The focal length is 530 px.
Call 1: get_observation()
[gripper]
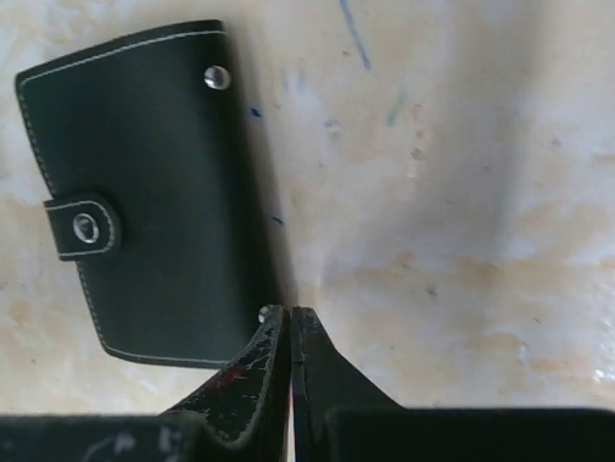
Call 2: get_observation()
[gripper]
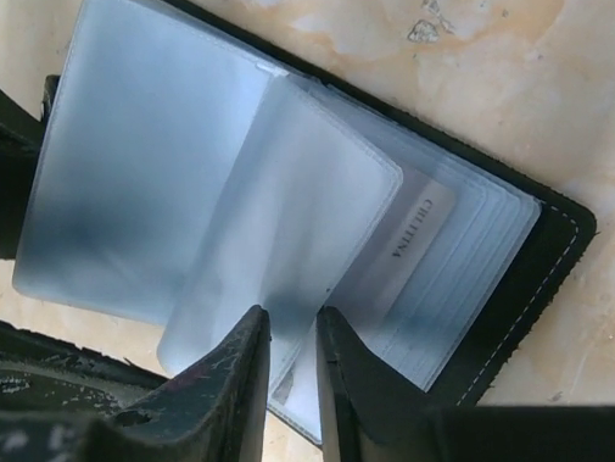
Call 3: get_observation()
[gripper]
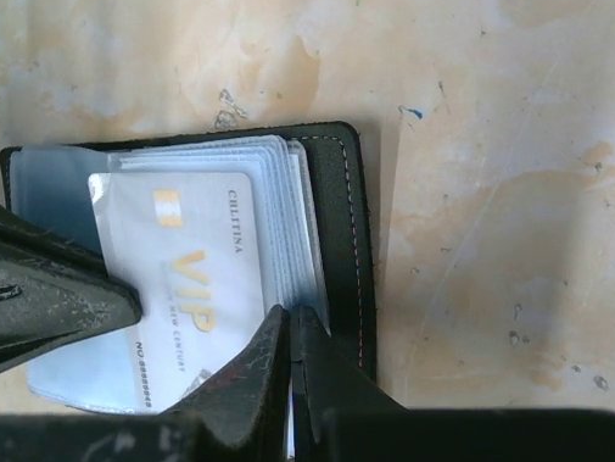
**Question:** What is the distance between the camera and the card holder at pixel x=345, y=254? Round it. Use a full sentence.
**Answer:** From where the picture was taken, the card holder at pixel x=345, y=254 is about 6 in away.

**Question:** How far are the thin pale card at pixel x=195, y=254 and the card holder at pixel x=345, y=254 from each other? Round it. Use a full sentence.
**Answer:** Measured point to point, the thin pale card at pixel x=195, y=254 and the card holder at pixel x=345, y=254 are 2 in apart.

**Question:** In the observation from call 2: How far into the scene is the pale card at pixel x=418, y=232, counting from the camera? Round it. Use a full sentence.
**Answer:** The camera is separated from the pale card at pixel x=418, y=232 by 5 in.

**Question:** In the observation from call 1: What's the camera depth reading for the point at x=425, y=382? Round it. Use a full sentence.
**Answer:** The camera is separated from the point at x=425, y=382 by 6 in.

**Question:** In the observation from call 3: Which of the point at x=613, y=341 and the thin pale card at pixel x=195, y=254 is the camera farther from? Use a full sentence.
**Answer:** Ranking the point at x=613, y=341 and the thin pale card at pixel x=195, y=254 by depth, the farther comes out as the thin pale card at pixel x=195, y=254.

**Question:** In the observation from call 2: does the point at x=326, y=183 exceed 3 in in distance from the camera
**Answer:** Yep

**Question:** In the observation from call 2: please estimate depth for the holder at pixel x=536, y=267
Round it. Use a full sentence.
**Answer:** The camera is separated from the holder at pixel x=536, y=267 by 5 in.

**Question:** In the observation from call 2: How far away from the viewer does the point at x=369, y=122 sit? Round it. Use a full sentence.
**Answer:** The range from the camera to the point at x=369, y=122 is 5 in.

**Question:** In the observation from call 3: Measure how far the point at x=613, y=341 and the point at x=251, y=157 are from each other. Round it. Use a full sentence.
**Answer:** The point at x=613, y=341 and the point at x=251, y=157 sit about 4 in from each other.

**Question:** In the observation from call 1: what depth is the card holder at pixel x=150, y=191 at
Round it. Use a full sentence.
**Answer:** The card holder at pixel x=150, y=191 sits 6 in from the camera.

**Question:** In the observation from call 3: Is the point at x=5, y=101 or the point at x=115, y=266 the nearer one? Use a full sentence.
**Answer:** The point at x=5, y=101 and the point at x=115, y=266 differ in depth, and the closer of them is the point at x=115, y=266.

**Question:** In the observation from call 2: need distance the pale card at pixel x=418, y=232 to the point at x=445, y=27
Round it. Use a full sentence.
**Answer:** The distance from the pale card at pixel x=418, y=232 to the point at x=445, y=27 is 2 in.

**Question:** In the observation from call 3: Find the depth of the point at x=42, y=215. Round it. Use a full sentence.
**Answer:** The point at x=42, y=215 is at a depth of 7 in.

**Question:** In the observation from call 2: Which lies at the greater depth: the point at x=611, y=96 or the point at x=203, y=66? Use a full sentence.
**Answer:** Checking the point at x=611, y=96 against the point at x=203, y=66, the farther from the camera turns out to be the point at x=203, y=66.

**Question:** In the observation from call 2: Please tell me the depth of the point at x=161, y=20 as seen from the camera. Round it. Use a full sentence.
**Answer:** From where the picture was taken, the point at x=161, y=20 is about 6 in away.

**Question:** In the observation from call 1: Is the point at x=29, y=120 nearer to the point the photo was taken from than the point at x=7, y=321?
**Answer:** Yep

